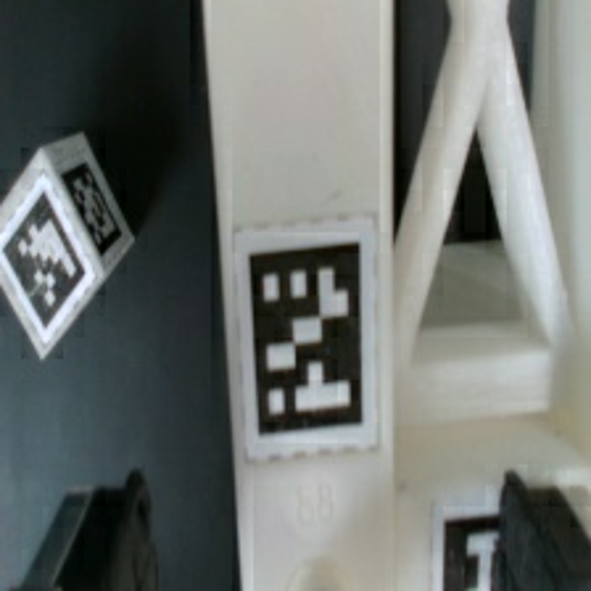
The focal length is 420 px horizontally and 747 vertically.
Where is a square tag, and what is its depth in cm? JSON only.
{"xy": [307, 294], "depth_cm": 7.5}
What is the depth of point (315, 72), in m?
0.069
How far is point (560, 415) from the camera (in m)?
0.089
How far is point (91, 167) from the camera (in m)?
0.161
